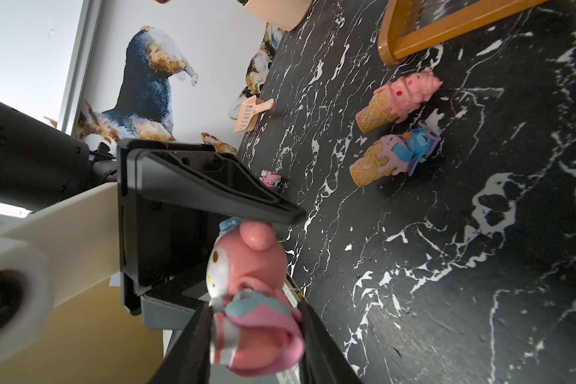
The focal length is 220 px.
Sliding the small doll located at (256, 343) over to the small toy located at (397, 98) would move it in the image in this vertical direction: up.
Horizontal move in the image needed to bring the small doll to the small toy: right.
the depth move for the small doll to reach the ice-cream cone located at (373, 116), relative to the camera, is farther
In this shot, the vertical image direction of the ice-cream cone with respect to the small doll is up.
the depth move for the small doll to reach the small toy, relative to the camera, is farther
